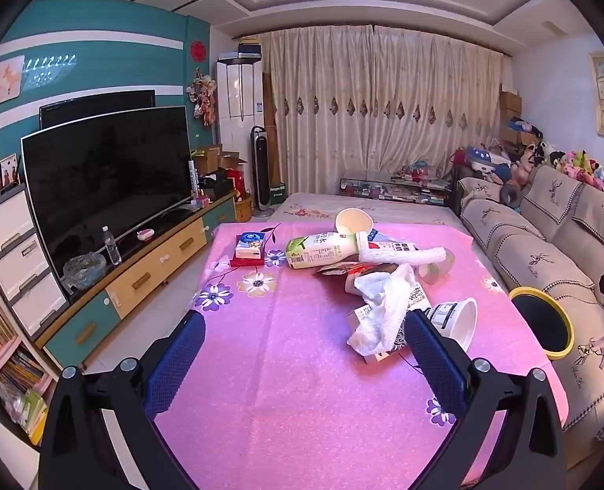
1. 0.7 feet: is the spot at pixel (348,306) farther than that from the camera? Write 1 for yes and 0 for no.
1
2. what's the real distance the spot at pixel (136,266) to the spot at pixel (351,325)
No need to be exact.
5 feet
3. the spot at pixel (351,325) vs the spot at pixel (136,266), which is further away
the spot at pixel (136,266)
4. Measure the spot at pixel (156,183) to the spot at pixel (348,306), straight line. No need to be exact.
6 feet
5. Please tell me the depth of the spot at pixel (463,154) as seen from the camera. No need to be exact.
7 feet
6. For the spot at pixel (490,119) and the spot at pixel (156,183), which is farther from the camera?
the spot at pixel (490,119)
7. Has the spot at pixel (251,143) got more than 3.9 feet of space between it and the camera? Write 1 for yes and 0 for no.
1
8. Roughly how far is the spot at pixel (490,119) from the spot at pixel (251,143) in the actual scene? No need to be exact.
10 feet
